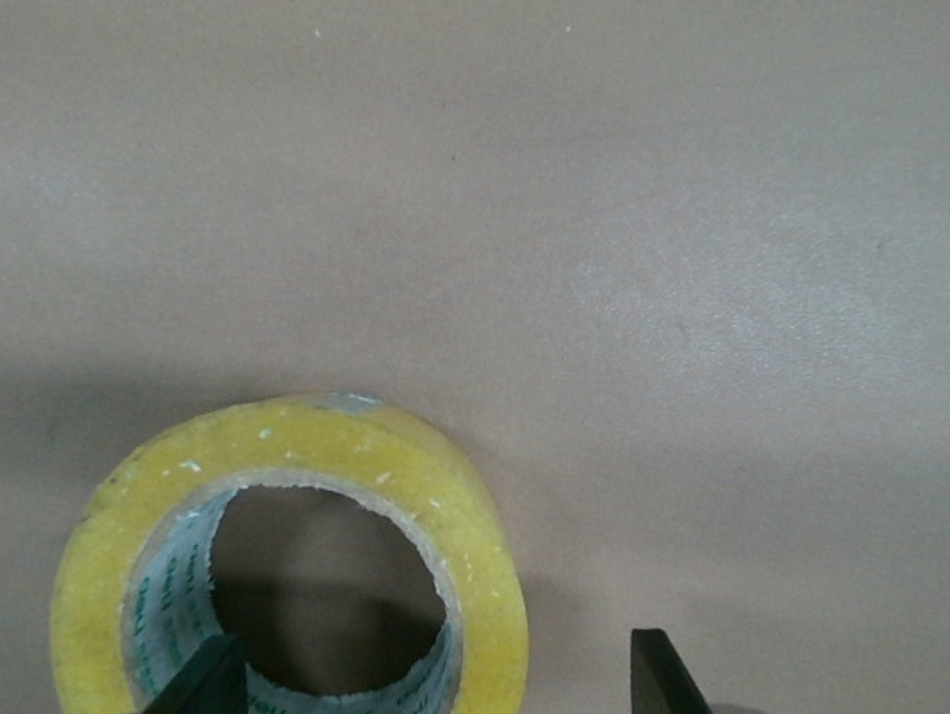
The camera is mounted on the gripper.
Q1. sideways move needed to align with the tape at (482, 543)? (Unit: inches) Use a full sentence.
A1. The lateral offset of the tape at (482, 543) from the gripper fingertips is 0.4 in right.

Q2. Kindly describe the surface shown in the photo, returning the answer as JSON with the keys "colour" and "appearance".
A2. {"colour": "brownish-grey", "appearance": "plain and smooth with a slight sheen"}

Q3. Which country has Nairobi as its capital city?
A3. Kenya

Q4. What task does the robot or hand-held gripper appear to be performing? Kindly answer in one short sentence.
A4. The gripper appears to be positioned to grasp the roll of tape.

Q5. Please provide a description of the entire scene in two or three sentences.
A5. A roll of yellowish tape with a pale cardboard core bearing green printing rests on a plain, brownish-grey surface. Two dark gripper fingertips are visible along the bottom edge, one of them overlapping the opening of the roll. The remainder of the surface is largely empty, with soft shadows and a faint sheen of reflected light.

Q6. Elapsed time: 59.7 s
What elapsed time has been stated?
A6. 59.7 seconds

